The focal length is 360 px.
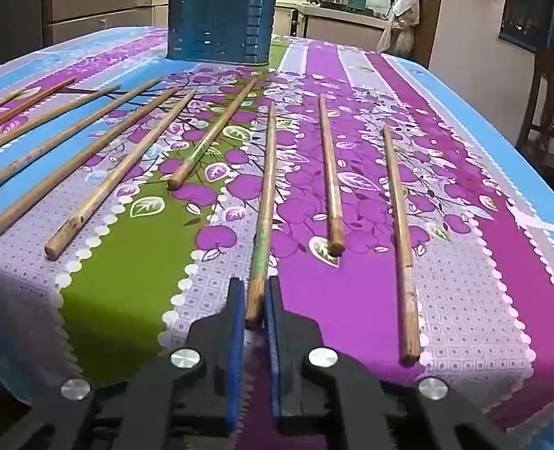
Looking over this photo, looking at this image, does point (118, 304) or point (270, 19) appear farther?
point (270, 19)

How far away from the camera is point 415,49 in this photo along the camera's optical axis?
1434mm

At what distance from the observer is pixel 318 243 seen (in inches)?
6.65

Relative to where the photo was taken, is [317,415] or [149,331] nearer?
[317,415]

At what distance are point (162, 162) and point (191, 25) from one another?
1.013 feet

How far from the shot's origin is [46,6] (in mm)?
720

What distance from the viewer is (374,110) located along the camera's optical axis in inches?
13.81

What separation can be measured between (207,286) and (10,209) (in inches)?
4.53

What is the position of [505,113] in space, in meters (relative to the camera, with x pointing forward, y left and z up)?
(1.533, -1.232, 0.574)

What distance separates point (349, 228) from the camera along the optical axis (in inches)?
7.17

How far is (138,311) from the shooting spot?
12.3 centimetres

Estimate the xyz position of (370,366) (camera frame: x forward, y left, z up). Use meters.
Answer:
(0.119, -0.034, -0.051)

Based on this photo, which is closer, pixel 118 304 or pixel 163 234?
pixel 118 304

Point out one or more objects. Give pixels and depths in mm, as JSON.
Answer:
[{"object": "greenish chopstick", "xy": [266, 194], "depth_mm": 192}, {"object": "blue slotted utensil holder", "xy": [221, 13], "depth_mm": 400}]

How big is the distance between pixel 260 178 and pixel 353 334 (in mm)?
114

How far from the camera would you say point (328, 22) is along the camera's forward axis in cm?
156.8

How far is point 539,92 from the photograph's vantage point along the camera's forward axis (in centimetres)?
141.2

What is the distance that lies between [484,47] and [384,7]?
2.943ft
